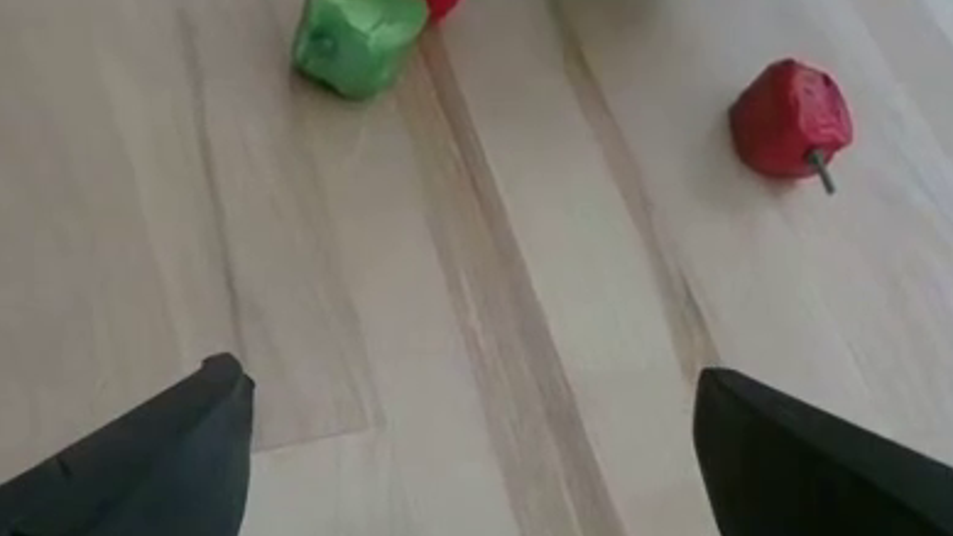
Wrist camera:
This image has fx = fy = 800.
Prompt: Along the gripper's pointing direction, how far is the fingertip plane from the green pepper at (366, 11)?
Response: I'd say 103 mm.

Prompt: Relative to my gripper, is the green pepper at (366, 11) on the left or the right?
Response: Left, that's it.

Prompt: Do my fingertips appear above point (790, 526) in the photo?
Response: Yes.

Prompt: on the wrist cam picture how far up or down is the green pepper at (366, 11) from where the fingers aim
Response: Shift 44 mm up to line up.

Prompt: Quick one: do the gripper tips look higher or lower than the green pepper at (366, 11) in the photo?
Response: In the photo, the gripper tips appear lower than the green pepper at (366, 11).

